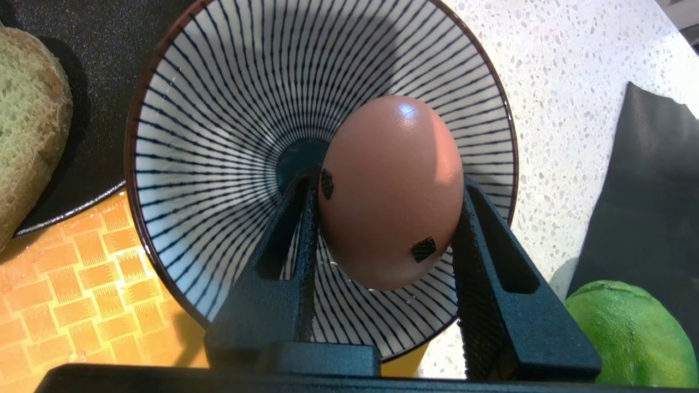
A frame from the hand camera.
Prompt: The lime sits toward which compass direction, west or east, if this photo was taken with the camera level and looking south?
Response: west

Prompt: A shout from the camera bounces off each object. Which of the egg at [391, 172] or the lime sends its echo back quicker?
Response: the egg

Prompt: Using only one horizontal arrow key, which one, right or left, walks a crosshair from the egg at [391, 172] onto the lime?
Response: right

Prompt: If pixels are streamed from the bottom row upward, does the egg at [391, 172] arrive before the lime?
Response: no

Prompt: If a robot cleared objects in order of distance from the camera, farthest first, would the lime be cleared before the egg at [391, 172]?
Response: yes

